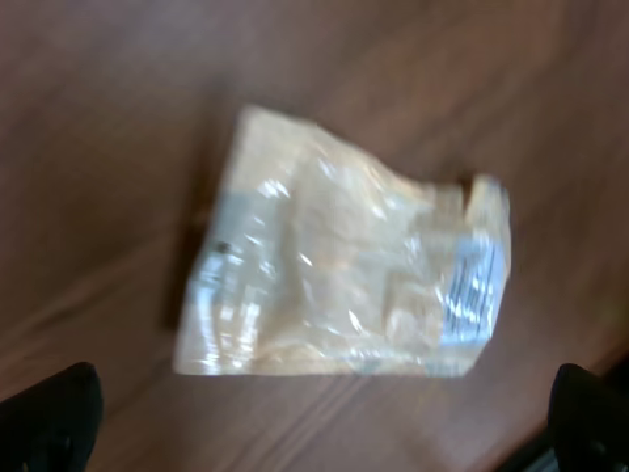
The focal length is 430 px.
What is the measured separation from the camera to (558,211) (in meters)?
0.316

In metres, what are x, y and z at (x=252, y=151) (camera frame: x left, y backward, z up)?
(0.031, -0.216, 0.043)

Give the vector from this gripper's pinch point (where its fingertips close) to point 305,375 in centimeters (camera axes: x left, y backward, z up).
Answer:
(0.6, -20.2, -6.3)

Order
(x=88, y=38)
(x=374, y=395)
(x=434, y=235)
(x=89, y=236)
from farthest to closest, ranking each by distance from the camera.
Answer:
(x=374, y=395) > (x=434, y=235) > (x=89, y=236) > (x=88, y=38)

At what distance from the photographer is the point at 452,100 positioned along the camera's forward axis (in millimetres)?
265

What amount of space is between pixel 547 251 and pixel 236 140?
24.9 centimetres

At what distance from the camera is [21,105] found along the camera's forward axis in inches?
8.05

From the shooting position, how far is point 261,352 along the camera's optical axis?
258 mm

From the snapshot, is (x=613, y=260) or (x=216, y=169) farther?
(x=613, y=260)

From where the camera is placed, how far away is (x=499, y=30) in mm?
261

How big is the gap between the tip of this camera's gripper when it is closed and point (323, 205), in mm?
144

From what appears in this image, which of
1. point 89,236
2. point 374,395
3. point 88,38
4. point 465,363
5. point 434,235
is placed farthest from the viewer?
point 374,395

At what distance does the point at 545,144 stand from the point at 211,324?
0.253 metres

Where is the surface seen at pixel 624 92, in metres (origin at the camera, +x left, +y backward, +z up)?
(-0.223, -0.300, 0.103)

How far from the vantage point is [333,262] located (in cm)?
24.1

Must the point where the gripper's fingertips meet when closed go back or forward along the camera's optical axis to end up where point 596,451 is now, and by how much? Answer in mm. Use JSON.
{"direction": "back", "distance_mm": 26}

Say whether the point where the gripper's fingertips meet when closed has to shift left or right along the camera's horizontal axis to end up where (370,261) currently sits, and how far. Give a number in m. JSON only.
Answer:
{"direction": "right", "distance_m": 0.032}

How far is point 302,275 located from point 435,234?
84mm

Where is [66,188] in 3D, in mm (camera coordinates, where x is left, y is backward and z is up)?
(128, -220, 25)

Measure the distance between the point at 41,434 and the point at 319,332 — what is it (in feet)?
0.620

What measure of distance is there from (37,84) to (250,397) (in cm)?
22.1

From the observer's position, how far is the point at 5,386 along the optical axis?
0.242m

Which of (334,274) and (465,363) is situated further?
(465,363)

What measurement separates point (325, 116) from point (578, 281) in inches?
10.01

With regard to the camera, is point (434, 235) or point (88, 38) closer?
point (88, 38)

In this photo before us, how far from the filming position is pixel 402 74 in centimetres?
25.2

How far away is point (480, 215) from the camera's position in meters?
0.255
